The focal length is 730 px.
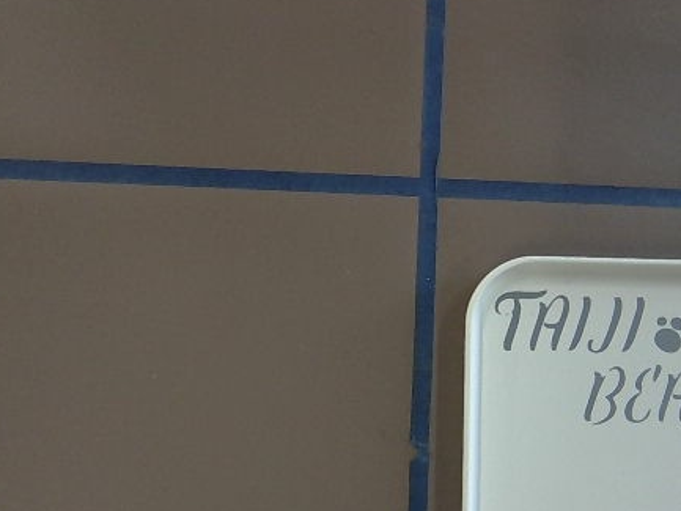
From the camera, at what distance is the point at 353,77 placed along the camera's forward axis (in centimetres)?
38.2

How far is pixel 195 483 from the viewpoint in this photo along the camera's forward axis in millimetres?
364

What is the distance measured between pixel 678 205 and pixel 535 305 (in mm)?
93

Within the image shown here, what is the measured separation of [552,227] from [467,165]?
0.054 meters

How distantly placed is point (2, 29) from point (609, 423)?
1.207ft

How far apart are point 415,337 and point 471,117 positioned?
0.117m

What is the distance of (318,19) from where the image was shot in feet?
1.256

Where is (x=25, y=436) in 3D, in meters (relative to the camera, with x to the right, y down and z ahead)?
(-0.158, 0.091, 0.361)

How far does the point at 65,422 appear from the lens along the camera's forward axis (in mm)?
362

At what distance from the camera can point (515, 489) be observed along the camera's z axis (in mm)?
368

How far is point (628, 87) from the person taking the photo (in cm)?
38.9

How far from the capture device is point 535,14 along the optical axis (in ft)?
1.277

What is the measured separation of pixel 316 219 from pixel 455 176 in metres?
0.075

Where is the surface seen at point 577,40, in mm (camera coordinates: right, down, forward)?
(123, -112, 390)

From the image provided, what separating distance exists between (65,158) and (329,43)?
0.478 ft

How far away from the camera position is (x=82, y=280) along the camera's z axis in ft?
1.206

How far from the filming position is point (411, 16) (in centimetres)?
38.5

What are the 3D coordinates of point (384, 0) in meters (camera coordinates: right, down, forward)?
(0.023, -0.130, 0.385)
